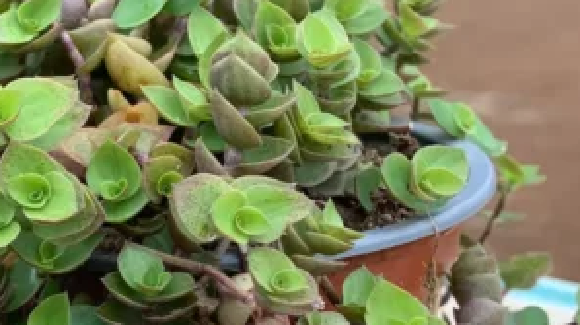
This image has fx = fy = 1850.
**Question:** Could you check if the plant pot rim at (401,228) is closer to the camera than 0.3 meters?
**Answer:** no

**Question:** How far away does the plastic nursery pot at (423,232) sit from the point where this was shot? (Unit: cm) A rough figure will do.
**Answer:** 54 centimeters, roughly.

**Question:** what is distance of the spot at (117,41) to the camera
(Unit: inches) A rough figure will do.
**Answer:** About 20 inches.

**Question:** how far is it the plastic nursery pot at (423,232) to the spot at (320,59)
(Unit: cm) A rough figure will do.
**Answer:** They're about 6 centimeters apart.

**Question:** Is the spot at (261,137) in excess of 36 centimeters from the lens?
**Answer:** yes

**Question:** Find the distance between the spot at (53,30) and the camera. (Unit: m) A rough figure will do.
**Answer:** Maybe 0.52 meters.

